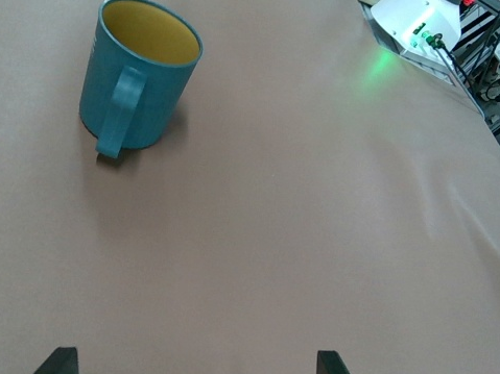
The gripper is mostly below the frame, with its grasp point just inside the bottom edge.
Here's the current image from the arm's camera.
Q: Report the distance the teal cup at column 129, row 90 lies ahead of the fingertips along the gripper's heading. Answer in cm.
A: That'd be 12.0 cm.
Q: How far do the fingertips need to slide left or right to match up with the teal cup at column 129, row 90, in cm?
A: Approximately 5.3 cm to the left.
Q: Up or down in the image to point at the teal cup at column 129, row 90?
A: Head up to aim at the teal cup at column 129, row 90.
